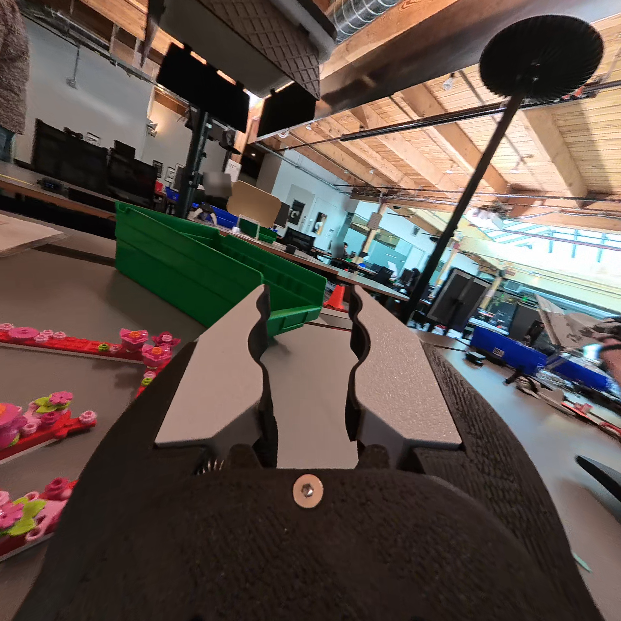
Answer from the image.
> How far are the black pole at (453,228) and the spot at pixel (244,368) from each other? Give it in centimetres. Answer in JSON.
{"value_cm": 137}
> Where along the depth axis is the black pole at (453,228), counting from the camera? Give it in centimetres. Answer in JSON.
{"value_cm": 120}
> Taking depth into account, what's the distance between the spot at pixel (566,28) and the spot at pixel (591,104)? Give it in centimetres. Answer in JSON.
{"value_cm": 336}
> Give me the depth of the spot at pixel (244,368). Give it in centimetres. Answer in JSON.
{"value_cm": 8}
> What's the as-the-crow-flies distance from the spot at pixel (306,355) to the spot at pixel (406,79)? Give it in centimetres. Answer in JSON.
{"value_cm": 277}
